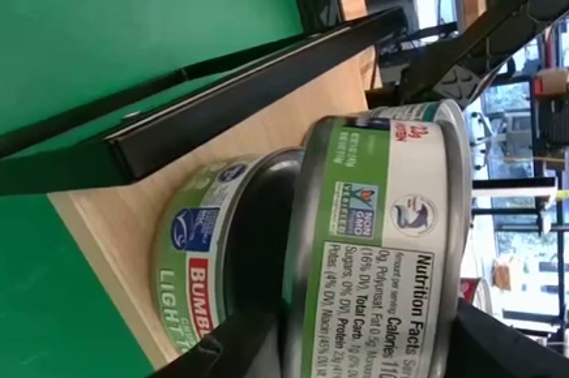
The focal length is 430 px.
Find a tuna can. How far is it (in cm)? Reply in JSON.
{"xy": [380, 206], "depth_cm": 8.7}
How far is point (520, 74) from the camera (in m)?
3.42
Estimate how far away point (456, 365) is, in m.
0.08
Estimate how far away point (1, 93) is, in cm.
22.7
